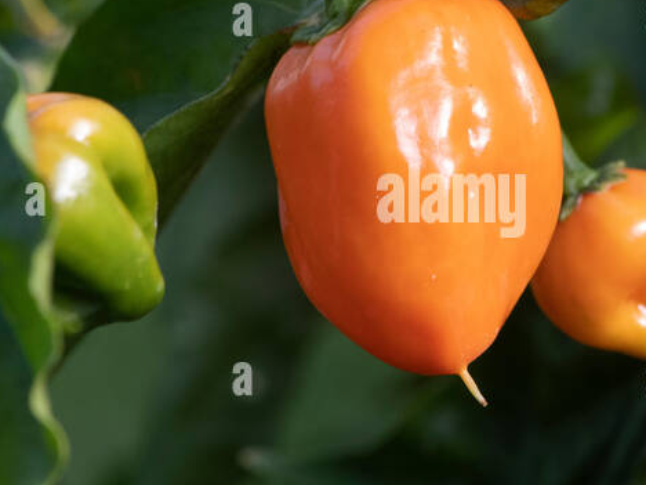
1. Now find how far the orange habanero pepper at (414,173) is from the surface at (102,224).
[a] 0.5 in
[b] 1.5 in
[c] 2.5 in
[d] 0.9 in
b
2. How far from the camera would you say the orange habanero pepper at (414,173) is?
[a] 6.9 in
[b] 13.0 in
b
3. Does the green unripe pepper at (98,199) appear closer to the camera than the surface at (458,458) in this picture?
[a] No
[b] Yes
b
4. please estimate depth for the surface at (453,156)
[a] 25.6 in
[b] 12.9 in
b
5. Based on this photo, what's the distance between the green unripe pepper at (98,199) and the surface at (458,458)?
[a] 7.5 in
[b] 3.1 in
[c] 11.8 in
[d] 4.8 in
d
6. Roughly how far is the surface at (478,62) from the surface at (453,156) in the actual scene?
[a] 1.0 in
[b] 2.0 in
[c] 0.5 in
c
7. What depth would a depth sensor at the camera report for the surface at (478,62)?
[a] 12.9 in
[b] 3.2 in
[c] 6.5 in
a
